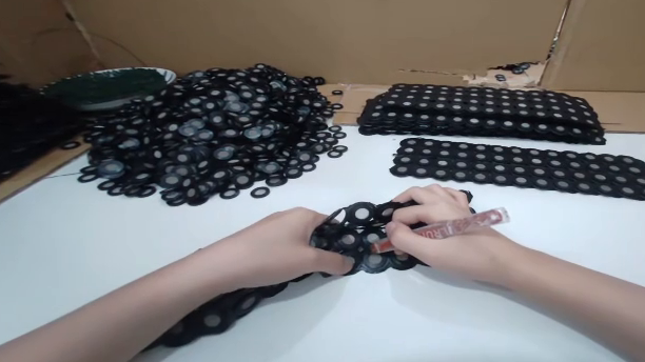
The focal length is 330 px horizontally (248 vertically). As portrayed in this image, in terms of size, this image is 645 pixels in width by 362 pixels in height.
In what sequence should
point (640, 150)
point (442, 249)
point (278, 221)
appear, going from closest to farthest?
point (442, 249), point (278, 221), point (640, 150)

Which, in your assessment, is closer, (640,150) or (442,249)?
(442,249)

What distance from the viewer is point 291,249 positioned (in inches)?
9.62

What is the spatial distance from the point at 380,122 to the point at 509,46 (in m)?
0.391

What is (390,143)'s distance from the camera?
432 mm

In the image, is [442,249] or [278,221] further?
[278,221]

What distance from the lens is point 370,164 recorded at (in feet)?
1.329

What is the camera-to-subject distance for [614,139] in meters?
0.370

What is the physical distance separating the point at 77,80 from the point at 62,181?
29.4 centimetres

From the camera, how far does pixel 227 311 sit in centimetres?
26.8

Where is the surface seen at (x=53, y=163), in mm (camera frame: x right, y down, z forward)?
(-304, -34, 493)

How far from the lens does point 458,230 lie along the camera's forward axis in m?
0.225

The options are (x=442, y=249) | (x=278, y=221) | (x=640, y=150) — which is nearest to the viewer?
(x=442, y=249)

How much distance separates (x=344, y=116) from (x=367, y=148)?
10.2cm

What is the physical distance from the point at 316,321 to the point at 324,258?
0.191 feet

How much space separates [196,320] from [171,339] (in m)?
0.020

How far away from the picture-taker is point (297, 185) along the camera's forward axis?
1.294 ft

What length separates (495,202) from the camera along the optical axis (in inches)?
12.61

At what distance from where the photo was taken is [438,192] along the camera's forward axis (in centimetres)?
28.4

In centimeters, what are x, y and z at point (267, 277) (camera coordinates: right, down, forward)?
(-3.0, 7.8, 23.5)

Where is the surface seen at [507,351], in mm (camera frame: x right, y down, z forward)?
(120, 148, 214)

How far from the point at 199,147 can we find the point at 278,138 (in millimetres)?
83
